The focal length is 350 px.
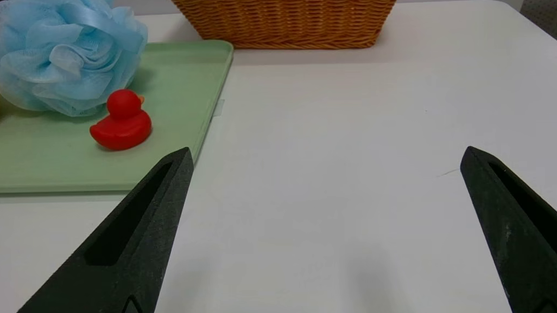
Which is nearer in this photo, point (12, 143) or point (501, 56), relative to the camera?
point (12, 143)

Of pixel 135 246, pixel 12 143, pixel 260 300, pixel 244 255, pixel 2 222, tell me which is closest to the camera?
pixel 135 246

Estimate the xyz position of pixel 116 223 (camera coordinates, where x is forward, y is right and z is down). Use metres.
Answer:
(0.085, -0.039, 0.016)

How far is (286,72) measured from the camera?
16.09 inches

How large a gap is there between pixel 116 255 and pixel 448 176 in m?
0.241

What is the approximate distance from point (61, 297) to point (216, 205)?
190mm

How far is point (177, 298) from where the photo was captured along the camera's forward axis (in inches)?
7.90

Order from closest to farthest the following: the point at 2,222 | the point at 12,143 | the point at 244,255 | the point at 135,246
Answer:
1. the point at 135,246
2. the point at 244,255
3. the point at 2,222
4. the point at 12,143

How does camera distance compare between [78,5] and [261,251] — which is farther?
[78,5]

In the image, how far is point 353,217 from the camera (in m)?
0.235

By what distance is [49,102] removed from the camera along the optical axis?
0.338m

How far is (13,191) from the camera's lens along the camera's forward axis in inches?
11.12

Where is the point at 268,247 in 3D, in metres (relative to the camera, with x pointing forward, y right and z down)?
(0.223, -0.006, 0.058)

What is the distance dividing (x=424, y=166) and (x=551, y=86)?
0.195 m

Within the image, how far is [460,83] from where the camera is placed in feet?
1.179

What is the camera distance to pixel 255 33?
1.467 feet

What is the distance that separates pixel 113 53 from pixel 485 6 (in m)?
0.522

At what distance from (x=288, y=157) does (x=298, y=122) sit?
1.96 inches

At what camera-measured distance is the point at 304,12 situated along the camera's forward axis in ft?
1.347

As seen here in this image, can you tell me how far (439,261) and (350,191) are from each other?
77mm

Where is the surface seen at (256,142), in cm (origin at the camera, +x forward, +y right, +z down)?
(31.0, -1.9, -1.1)

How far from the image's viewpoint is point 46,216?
261mm

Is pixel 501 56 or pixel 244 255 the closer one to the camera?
pixel 244 255
